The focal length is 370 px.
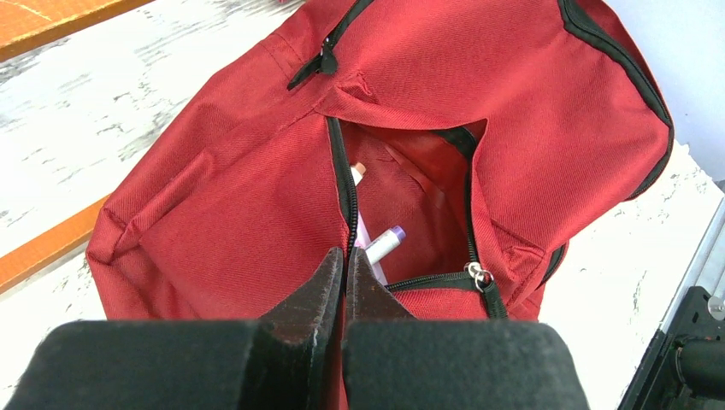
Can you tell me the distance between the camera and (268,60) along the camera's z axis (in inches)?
10.58

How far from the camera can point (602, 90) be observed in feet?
0.930

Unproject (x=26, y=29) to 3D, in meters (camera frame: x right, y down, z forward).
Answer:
(-0.152, -0.080, 0.164)

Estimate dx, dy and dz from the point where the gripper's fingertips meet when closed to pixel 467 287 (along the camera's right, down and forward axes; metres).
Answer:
(0.061, 0.023, 0.047)

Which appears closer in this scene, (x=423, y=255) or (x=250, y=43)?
(x=423, y=255)

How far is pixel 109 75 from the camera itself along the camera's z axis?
0.320m

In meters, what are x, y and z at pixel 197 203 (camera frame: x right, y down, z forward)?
(-0.108, -0.003, 0.236)

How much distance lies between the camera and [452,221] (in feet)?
0.912

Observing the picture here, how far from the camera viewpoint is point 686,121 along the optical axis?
0.544 metres

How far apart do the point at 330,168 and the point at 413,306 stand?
91 mm

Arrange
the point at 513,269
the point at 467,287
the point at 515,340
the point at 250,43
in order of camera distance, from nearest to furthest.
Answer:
the point at 515,340 → the point at 467,287 → the point at 513,269 → the point at 250,43

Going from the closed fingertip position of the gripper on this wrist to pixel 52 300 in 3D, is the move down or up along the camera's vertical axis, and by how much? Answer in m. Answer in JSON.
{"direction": "down", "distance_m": 0.049}

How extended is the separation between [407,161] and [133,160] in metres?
0.229

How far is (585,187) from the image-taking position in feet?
0.815

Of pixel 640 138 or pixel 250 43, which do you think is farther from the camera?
pixel 250 43

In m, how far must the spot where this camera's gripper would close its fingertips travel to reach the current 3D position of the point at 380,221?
0.127

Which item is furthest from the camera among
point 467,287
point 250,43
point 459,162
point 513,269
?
point 250,43

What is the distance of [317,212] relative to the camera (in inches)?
8.46

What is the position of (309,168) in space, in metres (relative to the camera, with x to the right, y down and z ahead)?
(-0.035, -0.025, 0.226)

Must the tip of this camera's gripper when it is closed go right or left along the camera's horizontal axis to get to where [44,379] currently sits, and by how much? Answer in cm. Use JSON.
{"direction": "left", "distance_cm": 2.0}

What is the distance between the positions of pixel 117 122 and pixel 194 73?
0.263 ft

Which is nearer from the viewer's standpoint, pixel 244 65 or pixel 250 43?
pixel 244 65

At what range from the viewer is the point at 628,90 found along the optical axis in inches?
11.07

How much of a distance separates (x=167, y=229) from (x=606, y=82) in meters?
0.337

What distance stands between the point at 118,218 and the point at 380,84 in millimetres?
195

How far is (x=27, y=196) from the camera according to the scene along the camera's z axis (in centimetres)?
28.2

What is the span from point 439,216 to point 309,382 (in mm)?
238
